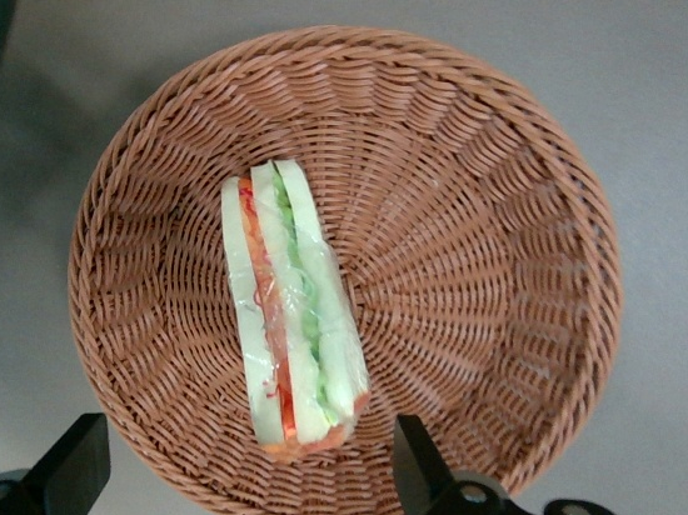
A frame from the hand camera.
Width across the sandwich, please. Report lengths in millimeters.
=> 52 mm.
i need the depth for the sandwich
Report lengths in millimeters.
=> 219 mm.
